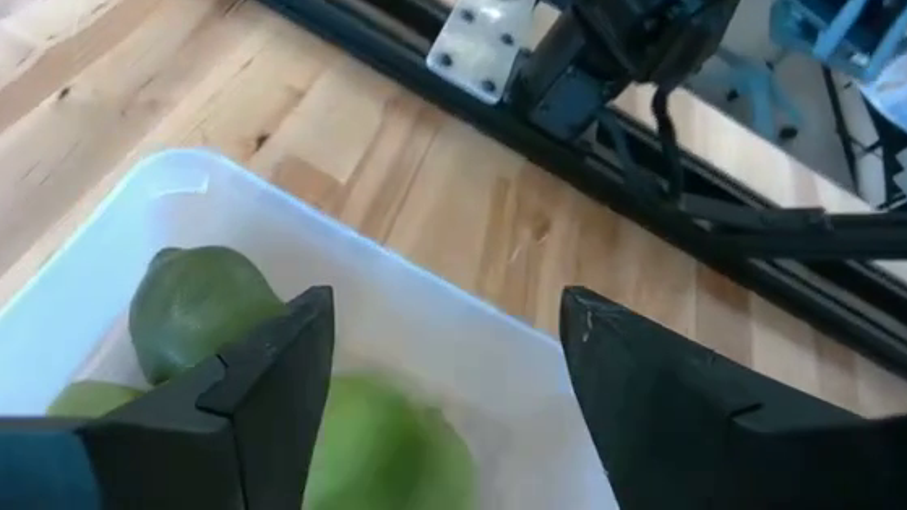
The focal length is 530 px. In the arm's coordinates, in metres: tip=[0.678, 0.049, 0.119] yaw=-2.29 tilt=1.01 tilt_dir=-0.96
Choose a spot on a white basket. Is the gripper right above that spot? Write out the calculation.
White basket: at (184, 184)
Going straight down, the gripper lands at: (324, 442)
Gap right in the image ≈ -0.066 m
Gap up in the image ≈ 0.062 m
Image right, in the arm's axes = (cos(yaw), sin(yaw)) = (cos(-2.29), sin(-2.29)) = (-0.659, -0.752)
Image up, in the arm's axes = (-sin(yaw), cos(yaw)) = (0.752, -0.659)
Move = gap right · image right + gap up · image up = -0.066 · (-0.659, -0.752) + 0.062 · (0.752, -0.659) = (0.090, 0.009) m
Target = tip + move = (0.678, 0.049) + (0.090, 0.009) = (0.768, 0.058) m
Length of the move = √(0.090² + 0.009²) = 0.090 m
Lined up (within 0.02 m)? 0.090 ≥ 0.02, so no
